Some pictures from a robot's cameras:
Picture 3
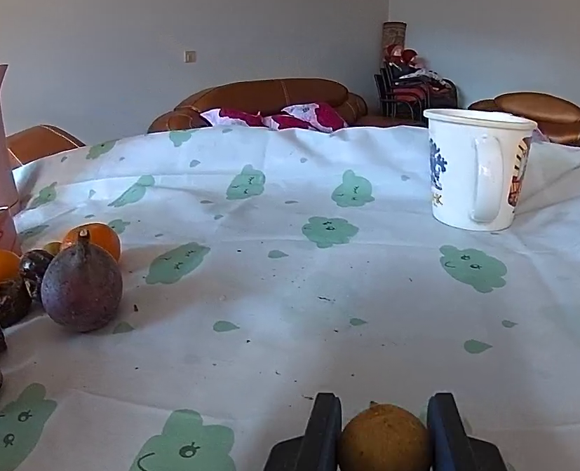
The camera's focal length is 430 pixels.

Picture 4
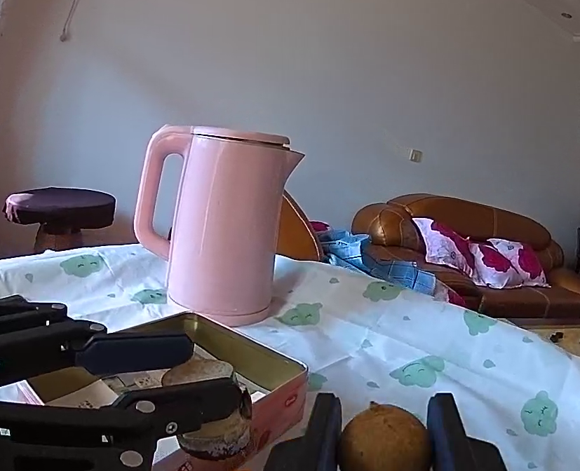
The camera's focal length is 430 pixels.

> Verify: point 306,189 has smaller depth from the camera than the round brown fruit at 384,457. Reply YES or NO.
NO
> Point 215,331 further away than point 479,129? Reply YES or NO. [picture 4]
NO
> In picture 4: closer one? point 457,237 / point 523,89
point 457,237
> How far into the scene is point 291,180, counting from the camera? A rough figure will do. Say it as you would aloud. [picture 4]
one hundred eight inches
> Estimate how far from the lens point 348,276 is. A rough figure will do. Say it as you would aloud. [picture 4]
twenty-three inches
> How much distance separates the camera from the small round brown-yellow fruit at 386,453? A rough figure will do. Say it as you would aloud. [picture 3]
four inches
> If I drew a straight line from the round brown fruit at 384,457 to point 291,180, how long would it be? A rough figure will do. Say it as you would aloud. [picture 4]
one hundred six inches
